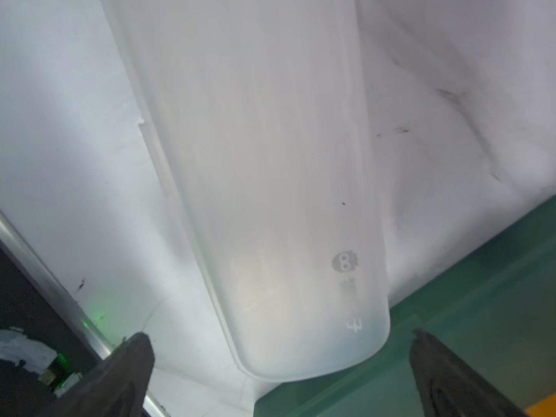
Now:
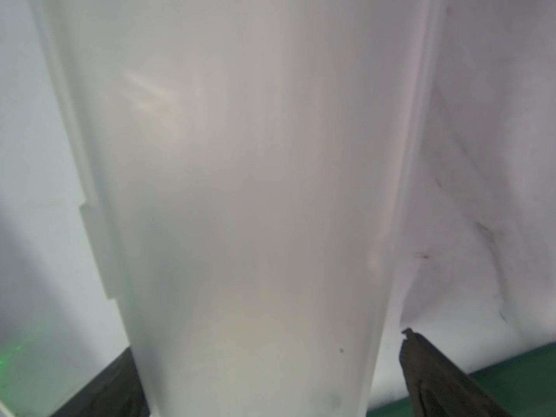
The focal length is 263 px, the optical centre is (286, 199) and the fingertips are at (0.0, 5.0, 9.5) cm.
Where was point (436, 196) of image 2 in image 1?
[396, 74]
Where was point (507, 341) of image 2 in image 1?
[508, 202]
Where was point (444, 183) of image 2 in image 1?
[399, 60]
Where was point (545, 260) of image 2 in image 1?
[514, 113]
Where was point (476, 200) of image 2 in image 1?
[431, 70]
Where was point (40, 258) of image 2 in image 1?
[116, 195]
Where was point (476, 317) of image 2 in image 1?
[470, 185]
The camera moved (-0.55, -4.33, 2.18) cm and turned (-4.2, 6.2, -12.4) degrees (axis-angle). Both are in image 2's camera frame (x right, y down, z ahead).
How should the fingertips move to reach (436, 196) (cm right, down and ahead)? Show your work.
Same point in image 1: (396, 74)
Lens distortion: small, but non-square pixels can throw off triangulation
Estimated depth ≈ 8.3 cm
Right of the camera = (x − centre x) × depth ÷ focal length = (436 − 286) × 8.3 ÷ 263 = 4.7 cm
Down from the camera = (y − centre y) × depth ÷ focal length = (196 − 199) × 8.3 ÷ 263 = -0.1 cm
Offset = (right, down, depth) − fingertips = (4.7, -0.1, 8.3) − (0.0, 5.0, 9.5) = (4.7, -5.1, -1.2) cm
Would closing now pinch that exact spot? no
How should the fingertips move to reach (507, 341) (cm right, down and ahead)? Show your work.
Same point in image 1: (508, 202)
Lens distortion: small, but non-square pixels can throw off triangulation
Estimated depth ≈ 11.0 cm
Right of the camera ≈ 9.3 cm
Down from the camera ≈ 5.6 cm
Offset = (right, down, depth) − fingertips = (9.3, 5.6, 11.0) − (0.0, 5.0, 9.5) = (9.3, 0.6, 1.5) cm
Would closing now pinch that exact spot? no
